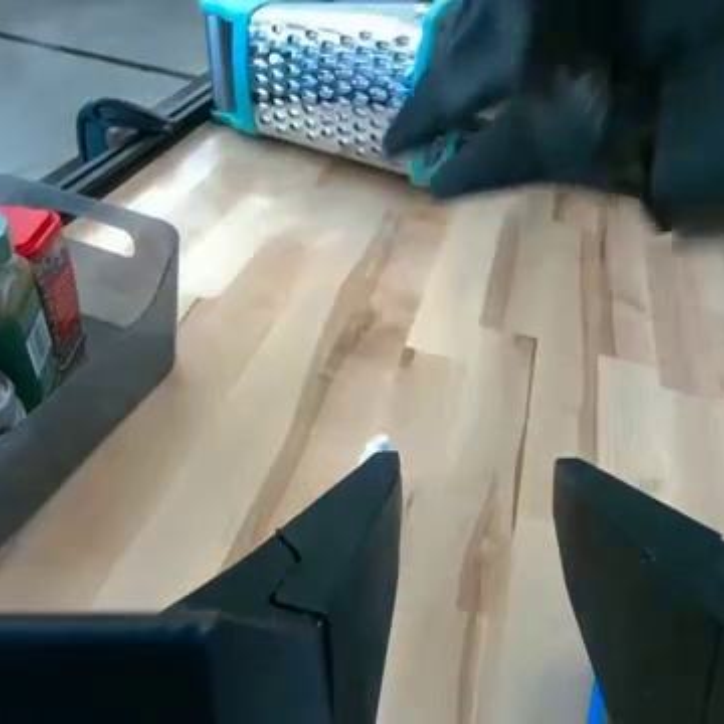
Q1. How far must the end effector move forward until its tips are level with the grey bin at (73, 443) (cm)?
A1. 18.8 cm

Q2. which way to nudge the arm for the grey bin at (73, 443), left or right
A2. left

